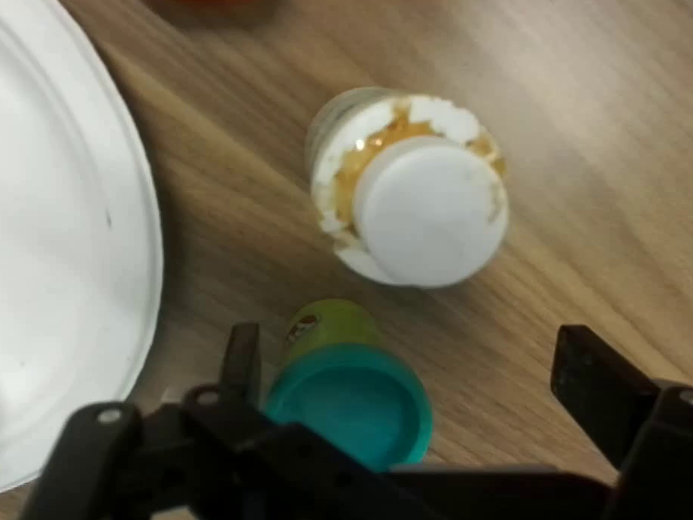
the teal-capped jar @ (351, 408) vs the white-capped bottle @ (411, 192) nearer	The white-capped bottle.
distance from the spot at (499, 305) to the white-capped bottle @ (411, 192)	0.13 m.
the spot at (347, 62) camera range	0.18 m.
